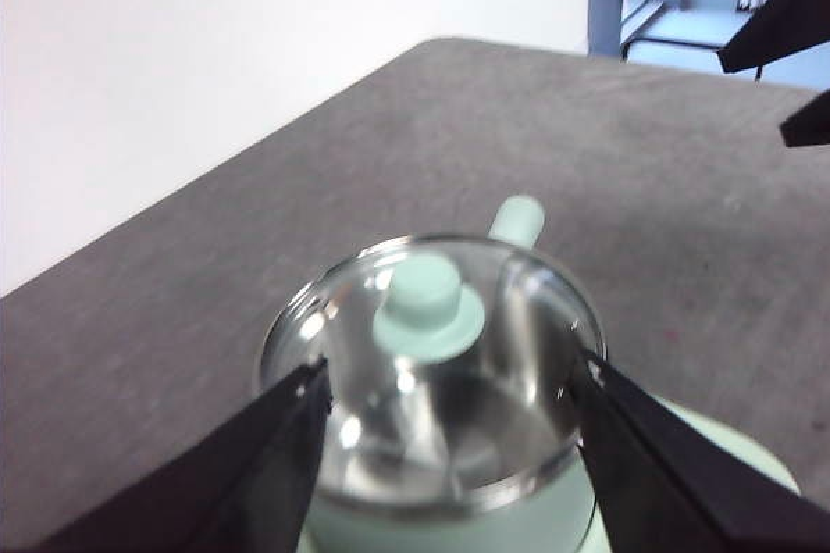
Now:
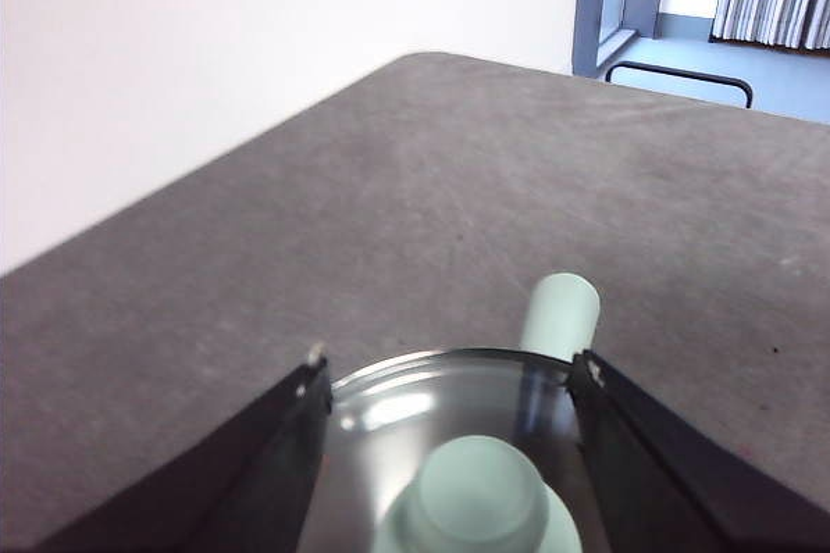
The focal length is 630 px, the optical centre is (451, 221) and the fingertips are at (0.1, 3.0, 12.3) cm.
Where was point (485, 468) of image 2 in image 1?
[429, 272]
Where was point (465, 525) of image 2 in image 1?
[415, 295]
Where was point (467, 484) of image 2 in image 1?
[418, 278]
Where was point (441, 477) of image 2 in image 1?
[404, 276]
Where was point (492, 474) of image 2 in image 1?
[432, 274]
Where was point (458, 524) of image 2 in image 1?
[412, 294]
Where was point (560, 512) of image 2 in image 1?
[472, 294]
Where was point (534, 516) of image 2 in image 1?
[454, 292]
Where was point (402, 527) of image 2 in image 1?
[389, 307]
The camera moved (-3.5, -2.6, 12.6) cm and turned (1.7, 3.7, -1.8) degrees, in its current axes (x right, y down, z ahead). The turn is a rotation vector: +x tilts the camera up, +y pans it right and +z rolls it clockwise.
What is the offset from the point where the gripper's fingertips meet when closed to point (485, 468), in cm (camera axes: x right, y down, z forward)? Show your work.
In image 1: (429, 272)
Lens distortion: small
Corrected for the turn = (429, 272) rotated by (-1.7, -3.7, 1.8) degrees = (386, 290)
Disparity in y = 290 - 468 = -178 px
Pixels from centre = 290 - 221 = 69 px
Depth = (focal length * move down - pixels from centre * move ahead) / disparity = (630 * (-2.6) - 69 * 12.6) / (-178) = (-1638 - 869.4) / (-178) = -2507.4 / (-178) = 14.1 cm
Right of the camera = (x - centre x) * depth / focal length = (485 - 451) * 14.1 / 630 = 0.8 cm
Down from the camera = (y - centre y) * depth / focal length = (468 - 221) * 14.1 / 630 = 5.5 cm
Offset = (right, down, depth) - fingertips = (0.8, 5.5, 14.1) - (0.1, 3.0, 12.3) = (0.7, 2.5, 1.8) cm
If I closed now, would that point be between the fingertips? no
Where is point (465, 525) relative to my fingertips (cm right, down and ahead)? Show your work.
In image 1: (415, 295)
Lens distortion: small
Corrected for the turn = (415, 295) rotated by (-1.7, -3.7, 1.8) degrees = (371, 313)
Disparity in y = 313 - 525 = -212 px
Pixels from centre = 313 - 221 = 92 px
Depth = (focal length * move down - pixels from centre * move ahead) / disparity = (630 * (-2.6) - 92 * 12.6) / (-212) = (-1638 - 1159.2) / (-212) = -2797.2 / (-212) = 13.2 cm
Right of the camera = (x - centre x) * depth / focal length = (465 - 451) * 13.2 / 630 = 0.3 cm
Down from the camera = (y - centre y) * depth / focal length = (525 - 221) * 13.2 / 630 = 6.4 cm
Offset = (right, down, depth) - fingertips = (0.3, 6.4, 13.2) - (0.1, 3.0, 12.3) = (0.2, 3.4, 0.9) cm
If I closed now, would that point be between the fingertips? no
